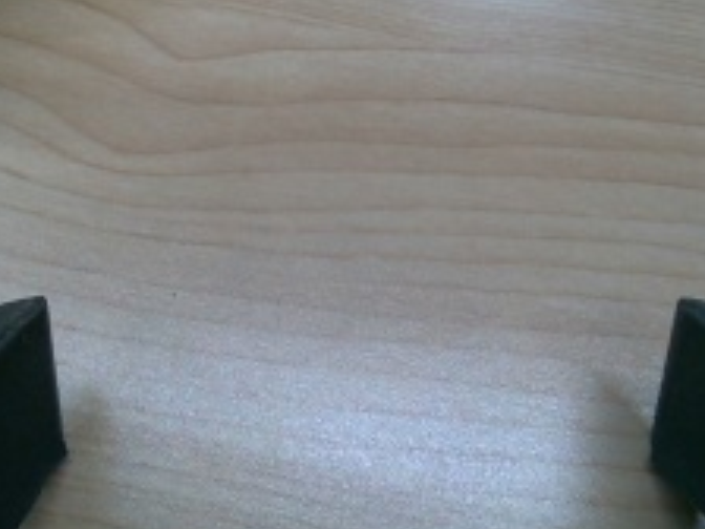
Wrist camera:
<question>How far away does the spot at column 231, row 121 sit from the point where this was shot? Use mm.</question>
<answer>128 millimetres</answer>
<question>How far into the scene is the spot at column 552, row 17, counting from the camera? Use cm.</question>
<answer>14.7 centimetres</answer>
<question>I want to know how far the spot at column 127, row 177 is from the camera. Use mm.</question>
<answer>120 millimetres</answer>
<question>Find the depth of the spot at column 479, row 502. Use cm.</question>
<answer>9.7 centimetres</answer>
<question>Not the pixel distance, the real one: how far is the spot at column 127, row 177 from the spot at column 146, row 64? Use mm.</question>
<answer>28 millimetres</answer>
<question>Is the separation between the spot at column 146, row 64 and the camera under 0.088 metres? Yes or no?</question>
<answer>no</answer>
